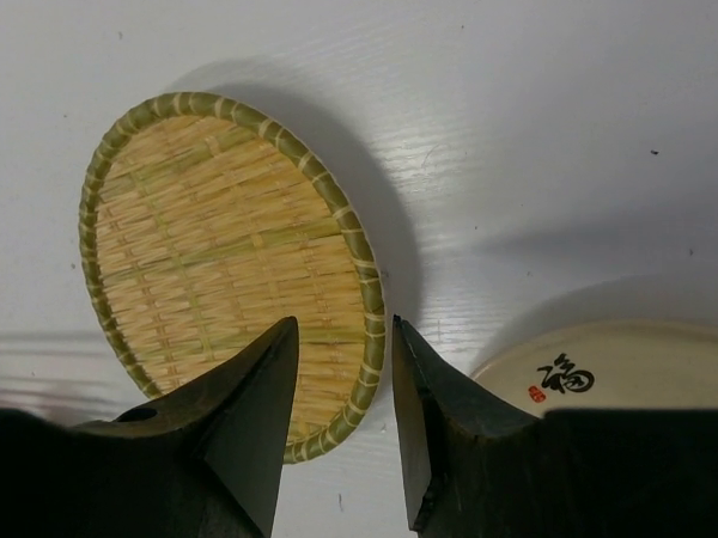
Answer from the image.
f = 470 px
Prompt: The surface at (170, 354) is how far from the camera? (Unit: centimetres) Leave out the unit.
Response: 25.6

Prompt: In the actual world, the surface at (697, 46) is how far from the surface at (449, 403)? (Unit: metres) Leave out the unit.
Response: 0.125

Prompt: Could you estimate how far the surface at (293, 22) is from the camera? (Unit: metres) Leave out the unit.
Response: 0.181

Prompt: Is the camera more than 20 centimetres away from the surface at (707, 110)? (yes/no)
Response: No

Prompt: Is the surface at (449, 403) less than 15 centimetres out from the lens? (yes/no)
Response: Yes

